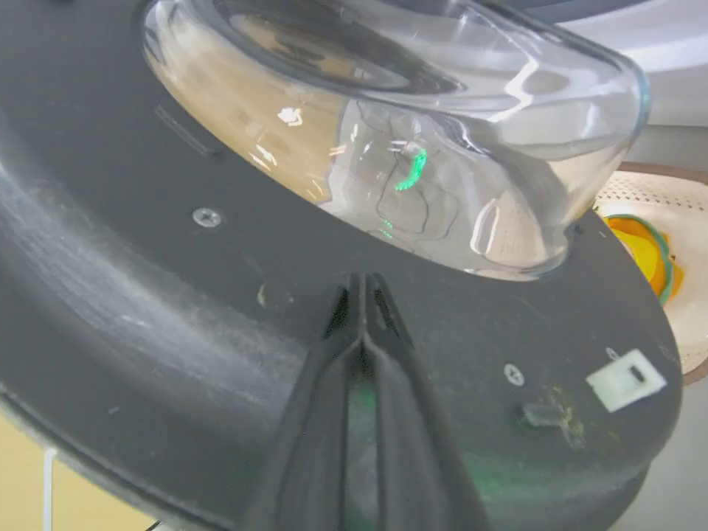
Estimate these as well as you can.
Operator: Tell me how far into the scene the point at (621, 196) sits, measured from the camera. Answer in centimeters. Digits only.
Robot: 50
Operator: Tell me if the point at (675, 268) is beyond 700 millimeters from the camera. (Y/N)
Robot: N
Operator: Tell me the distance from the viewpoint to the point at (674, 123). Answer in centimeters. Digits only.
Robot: 44
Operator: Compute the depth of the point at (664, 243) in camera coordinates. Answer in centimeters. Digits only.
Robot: 48
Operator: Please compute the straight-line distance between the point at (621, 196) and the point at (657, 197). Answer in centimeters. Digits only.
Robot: 5
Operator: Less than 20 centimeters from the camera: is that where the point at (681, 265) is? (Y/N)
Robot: N
